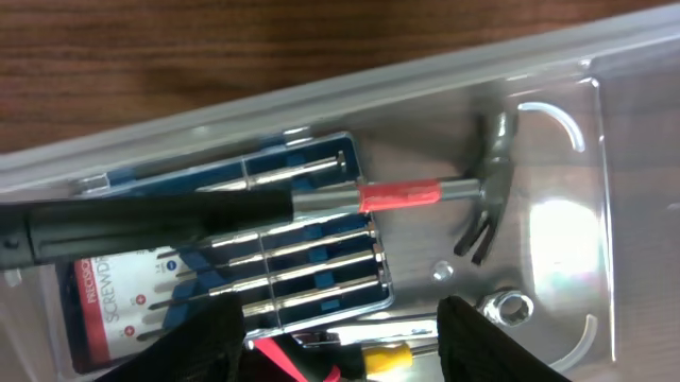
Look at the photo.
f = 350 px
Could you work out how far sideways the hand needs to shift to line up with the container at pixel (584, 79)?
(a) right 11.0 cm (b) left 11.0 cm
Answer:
(a) right 11.0 cm
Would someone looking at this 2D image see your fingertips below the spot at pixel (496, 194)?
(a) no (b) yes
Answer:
(b) yes
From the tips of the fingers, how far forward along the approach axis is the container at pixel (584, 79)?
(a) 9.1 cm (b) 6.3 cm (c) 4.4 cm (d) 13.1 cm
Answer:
(a) 9.1 cm
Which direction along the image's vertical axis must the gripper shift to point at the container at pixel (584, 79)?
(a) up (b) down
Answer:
(a) up
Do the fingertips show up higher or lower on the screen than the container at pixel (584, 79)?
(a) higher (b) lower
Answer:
(b) lower
